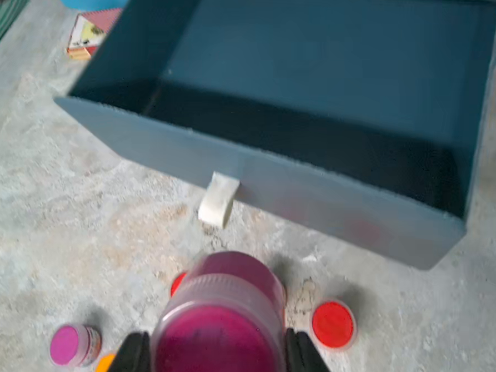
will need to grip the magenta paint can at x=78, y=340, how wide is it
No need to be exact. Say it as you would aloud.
four centimetres
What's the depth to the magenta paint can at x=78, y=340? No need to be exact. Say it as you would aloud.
thirty-three centimetres
